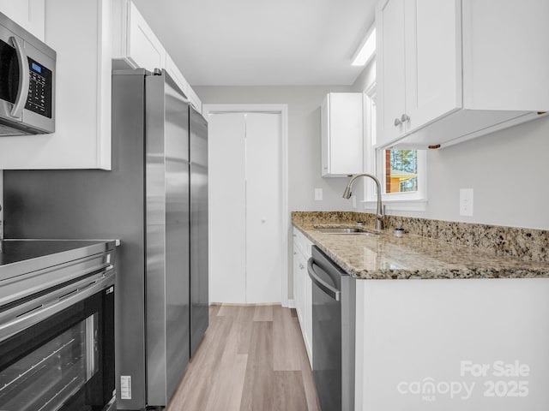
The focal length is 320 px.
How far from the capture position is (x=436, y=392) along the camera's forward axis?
93cm

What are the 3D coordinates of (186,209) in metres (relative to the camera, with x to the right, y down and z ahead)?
(-0.53, 0.02, 1.95)

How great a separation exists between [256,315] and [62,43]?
2544 mm

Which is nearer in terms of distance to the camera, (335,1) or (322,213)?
(335,1)

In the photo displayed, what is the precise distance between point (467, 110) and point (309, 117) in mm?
2511

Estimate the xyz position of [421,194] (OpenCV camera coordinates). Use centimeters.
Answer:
(87, -6, 192)

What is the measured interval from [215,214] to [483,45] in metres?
2.81

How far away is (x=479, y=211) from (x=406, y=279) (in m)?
0.69

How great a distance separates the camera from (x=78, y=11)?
1514 mm

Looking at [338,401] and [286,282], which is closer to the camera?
[338,401]

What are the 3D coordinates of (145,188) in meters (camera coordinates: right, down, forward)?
(-0.62, -0.08, 1.57)

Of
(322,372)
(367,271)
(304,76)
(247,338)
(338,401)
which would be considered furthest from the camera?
(304,76)

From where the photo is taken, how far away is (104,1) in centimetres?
153

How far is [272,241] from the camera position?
3.44 meters

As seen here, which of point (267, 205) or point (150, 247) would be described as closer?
point (150, 247)

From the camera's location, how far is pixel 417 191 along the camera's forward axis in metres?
2.13

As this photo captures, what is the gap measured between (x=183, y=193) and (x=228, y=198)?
1539 mm

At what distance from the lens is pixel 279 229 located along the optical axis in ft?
11.3

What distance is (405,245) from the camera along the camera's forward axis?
153 cm

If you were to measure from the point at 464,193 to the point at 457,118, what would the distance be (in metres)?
0.52

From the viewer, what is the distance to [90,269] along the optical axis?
1.28 m

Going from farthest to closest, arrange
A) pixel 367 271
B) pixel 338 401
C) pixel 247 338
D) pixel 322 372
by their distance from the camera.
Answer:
pixel 247 338 → pixel 322 372 → pixel 338 401 → pixel 367 271

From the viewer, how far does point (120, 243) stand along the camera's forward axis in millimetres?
1551
